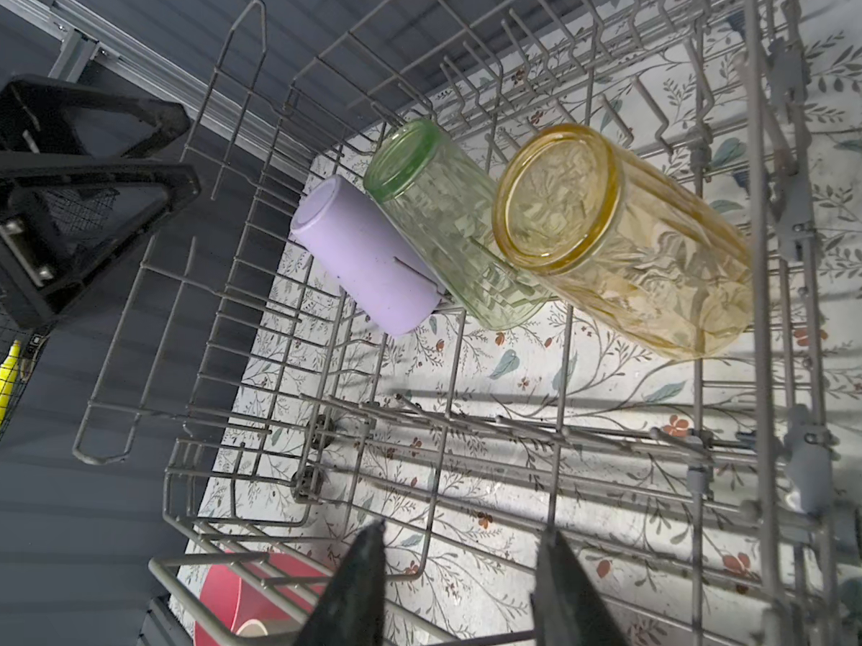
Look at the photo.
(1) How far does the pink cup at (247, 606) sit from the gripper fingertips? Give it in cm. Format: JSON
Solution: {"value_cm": 39.7}
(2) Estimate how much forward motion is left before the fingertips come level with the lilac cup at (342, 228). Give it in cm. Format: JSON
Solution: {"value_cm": 29.6}
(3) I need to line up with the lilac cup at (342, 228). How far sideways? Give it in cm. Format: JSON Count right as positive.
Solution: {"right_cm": -9.8}
